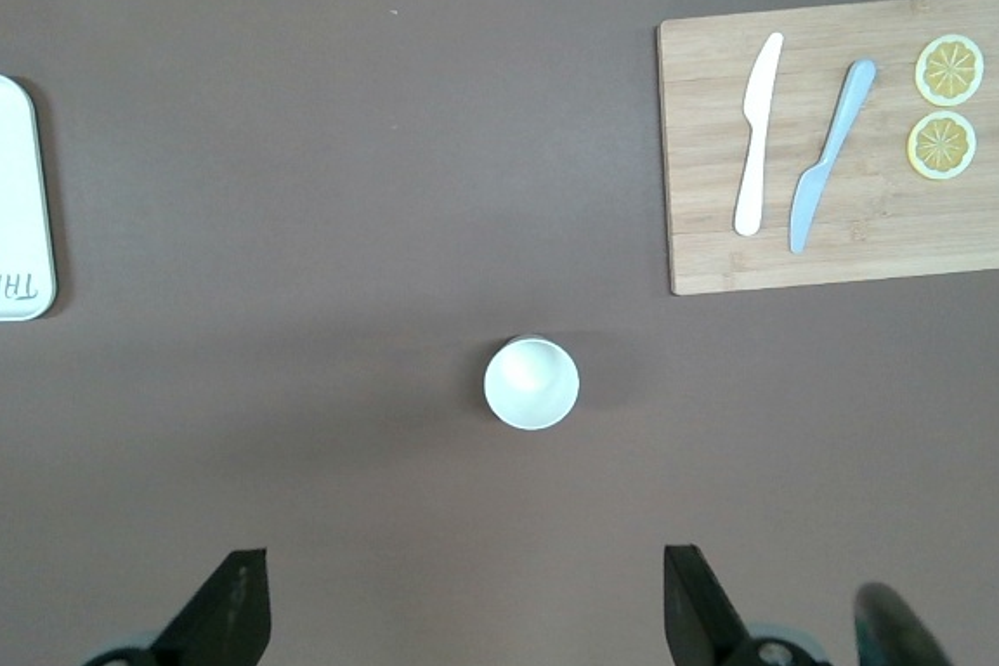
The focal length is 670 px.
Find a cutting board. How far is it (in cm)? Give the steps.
Position in the image: (890, 222)
Endpoints: (847, 6), (870, 278)
Apparent size = √((870 − 847)² + (278 − 6)²) = 273 px
True size ≈ 23.5 cm
Distance = focal length × true size ÷ apparent size = 670 × 23.5 ÷ 273 = 57.7 cm
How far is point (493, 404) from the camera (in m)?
0.547
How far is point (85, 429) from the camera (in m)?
0.640
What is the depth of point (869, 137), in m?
0.582
